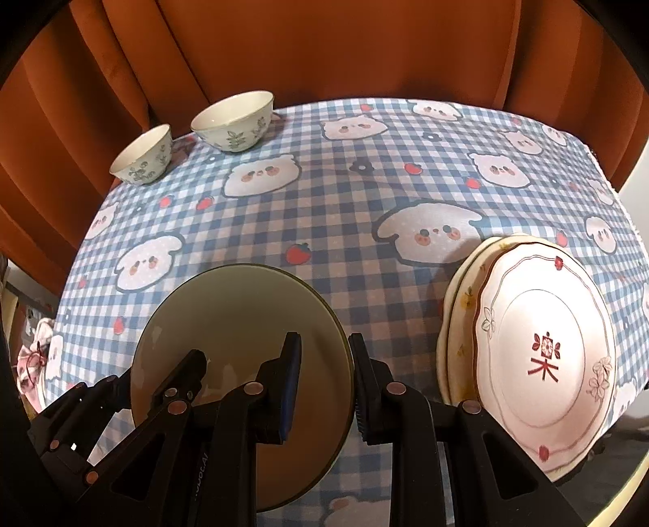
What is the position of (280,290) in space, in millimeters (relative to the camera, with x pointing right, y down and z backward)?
(-21, 6, -126)

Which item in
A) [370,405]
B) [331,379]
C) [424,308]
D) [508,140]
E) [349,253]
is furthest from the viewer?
[508,140]

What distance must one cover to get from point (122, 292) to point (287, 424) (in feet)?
0.946

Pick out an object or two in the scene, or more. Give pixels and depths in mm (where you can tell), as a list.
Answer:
- plate (239, 307): 136 mm
- bowls (231, 118)

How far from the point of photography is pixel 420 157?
286 mm

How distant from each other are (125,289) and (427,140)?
458 mm

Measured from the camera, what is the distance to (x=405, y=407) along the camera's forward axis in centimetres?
6.7

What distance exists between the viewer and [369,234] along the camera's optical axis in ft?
0.760

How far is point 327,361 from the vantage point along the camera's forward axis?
109 millimetres

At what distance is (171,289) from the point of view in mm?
227

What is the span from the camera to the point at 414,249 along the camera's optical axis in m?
0.219

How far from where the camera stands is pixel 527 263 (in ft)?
0.481

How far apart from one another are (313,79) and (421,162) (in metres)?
0.262

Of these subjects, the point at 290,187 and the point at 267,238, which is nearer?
the point at 267,238

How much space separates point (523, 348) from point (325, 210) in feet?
0.734

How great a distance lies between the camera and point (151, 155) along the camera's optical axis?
0.896 ft

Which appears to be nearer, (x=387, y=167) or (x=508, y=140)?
(x=387, y=167)

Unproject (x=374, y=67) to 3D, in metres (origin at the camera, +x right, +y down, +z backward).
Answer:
(0.092, -0.376, -0.321)
